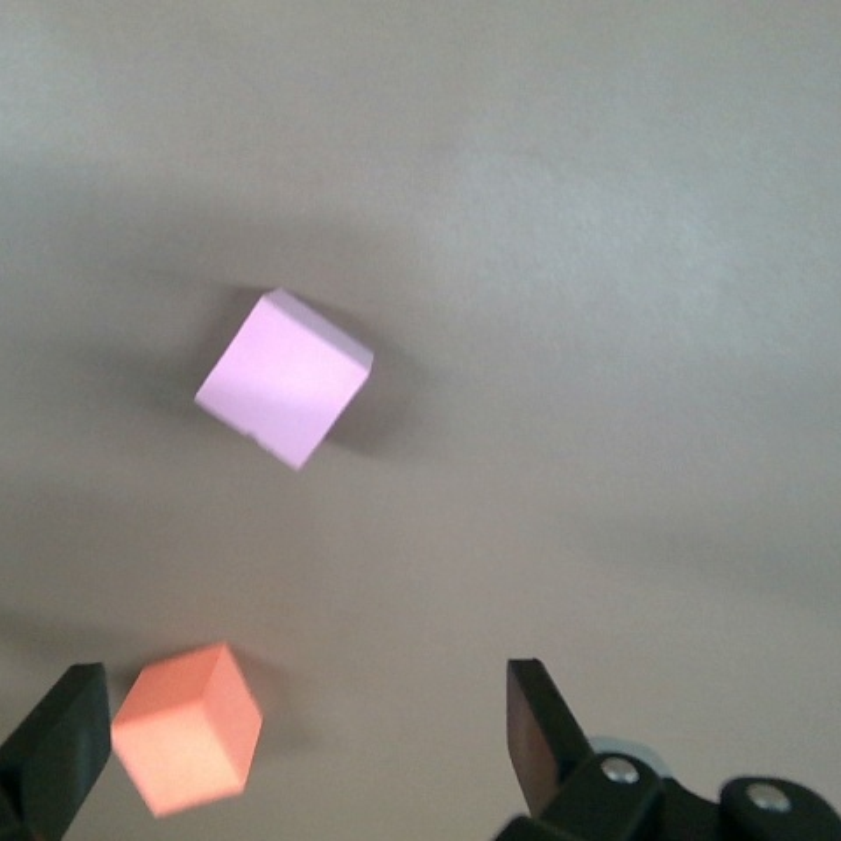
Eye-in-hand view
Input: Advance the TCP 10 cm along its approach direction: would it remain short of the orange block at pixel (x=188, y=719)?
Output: Yes
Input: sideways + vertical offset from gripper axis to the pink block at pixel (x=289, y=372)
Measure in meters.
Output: 0.019 m left; 0.065 m up
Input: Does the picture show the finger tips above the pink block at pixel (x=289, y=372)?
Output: No
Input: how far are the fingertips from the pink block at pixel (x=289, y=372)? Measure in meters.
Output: About 0.184 m
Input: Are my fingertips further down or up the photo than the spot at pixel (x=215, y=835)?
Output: Up
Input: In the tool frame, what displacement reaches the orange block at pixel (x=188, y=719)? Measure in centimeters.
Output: 8.0 cm left; 12.8 cm down; 19.8 cm forward
